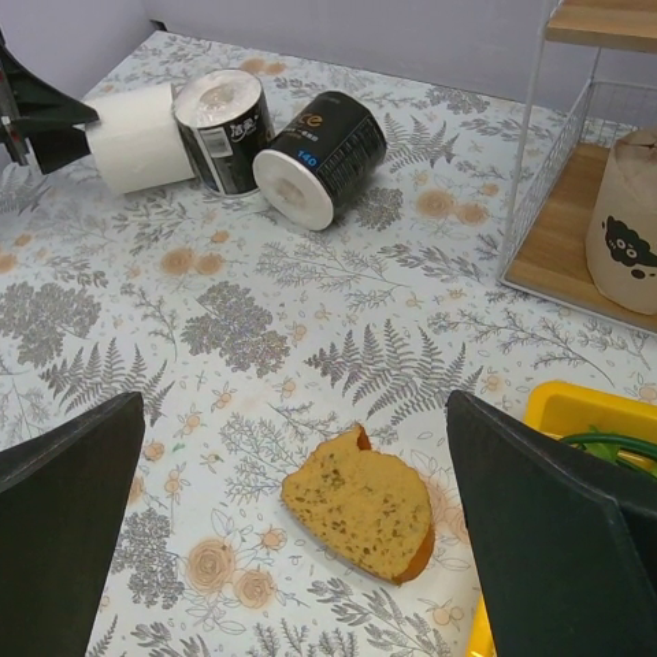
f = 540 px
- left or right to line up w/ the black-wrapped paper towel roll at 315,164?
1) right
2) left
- 1)
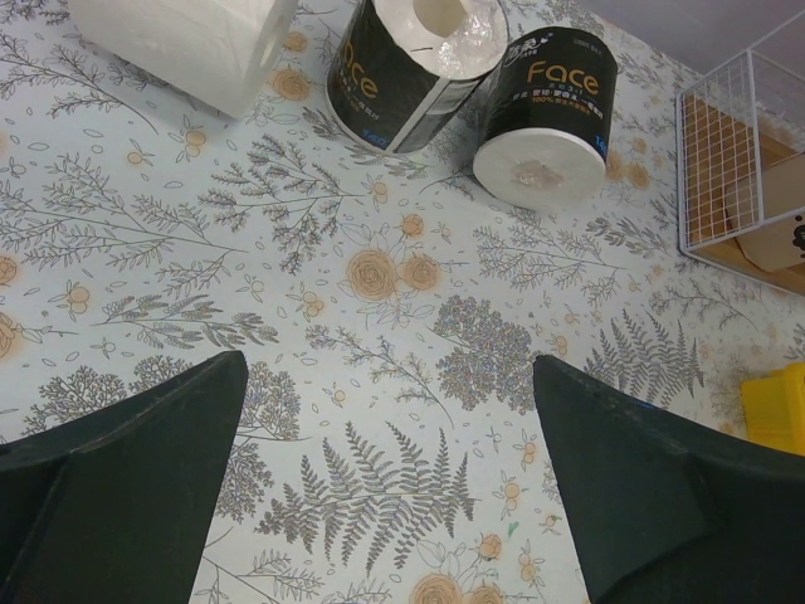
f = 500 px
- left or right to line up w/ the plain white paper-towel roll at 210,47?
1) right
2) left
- 2)
